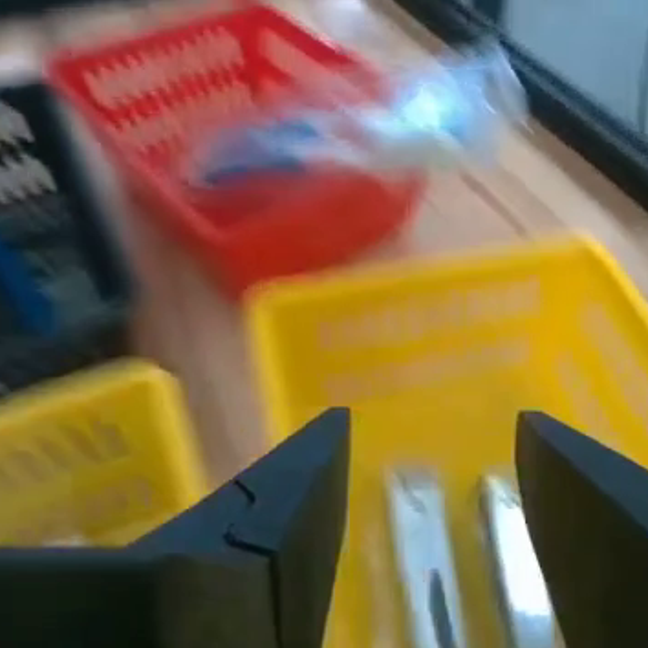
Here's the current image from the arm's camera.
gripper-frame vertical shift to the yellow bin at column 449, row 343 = down by 0.021 metres
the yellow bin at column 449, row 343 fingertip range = 0.097 metres
